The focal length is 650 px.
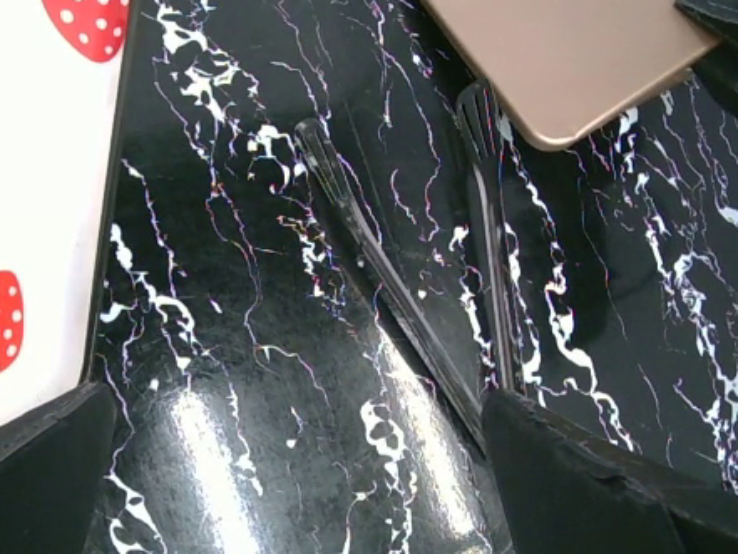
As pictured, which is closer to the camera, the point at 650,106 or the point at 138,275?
the point at 138,275

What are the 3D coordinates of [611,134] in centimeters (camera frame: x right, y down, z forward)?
(19.7, -11.5, 56.2)

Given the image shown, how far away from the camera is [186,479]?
1.187 feet

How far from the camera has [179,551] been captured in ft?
1.155

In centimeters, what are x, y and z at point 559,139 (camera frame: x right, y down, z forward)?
(12.9, -9.3, 46.7)

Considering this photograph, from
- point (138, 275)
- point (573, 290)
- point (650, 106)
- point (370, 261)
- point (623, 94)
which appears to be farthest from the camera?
point (650, 106)

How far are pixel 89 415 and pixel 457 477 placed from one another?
34.9cm

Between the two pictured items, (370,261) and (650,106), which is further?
(650,106)

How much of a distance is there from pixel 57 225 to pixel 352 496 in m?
0.240

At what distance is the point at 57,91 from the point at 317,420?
0.250 meters

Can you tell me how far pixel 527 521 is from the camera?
12.3 centimetres

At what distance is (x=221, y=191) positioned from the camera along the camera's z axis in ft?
1.331

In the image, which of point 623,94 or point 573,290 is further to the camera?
point 573,290

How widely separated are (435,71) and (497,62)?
46 millimetres

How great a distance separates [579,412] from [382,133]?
0.251 meters

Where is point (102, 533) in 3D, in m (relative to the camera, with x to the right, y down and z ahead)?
(-0.146, 0.140, 0.337)

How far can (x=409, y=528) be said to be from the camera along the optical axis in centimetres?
41.6

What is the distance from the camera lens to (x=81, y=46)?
0.380 meters

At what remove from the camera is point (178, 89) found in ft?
1.333

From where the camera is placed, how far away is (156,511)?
351mm

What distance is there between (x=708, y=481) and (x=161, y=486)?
432 mm

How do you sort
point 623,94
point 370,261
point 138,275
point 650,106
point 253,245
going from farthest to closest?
point 650,106 > point 623,94 > point 370,261 > point 253,245 > point 138,275

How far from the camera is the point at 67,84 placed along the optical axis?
0.373 metres
